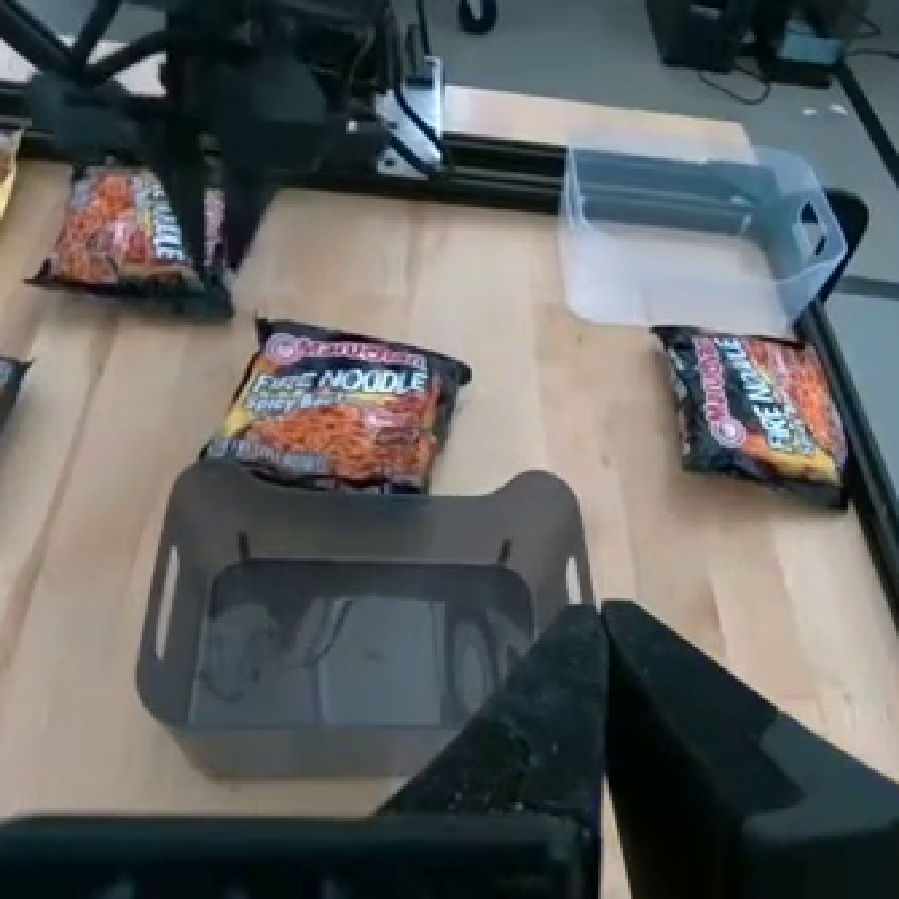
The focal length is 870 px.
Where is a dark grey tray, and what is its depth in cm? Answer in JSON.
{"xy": [352, 607], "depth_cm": 46.9}
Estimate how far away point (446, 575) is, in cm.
49.0
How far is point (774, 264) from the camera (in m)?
0.707
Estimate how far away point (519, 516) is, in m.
0.466
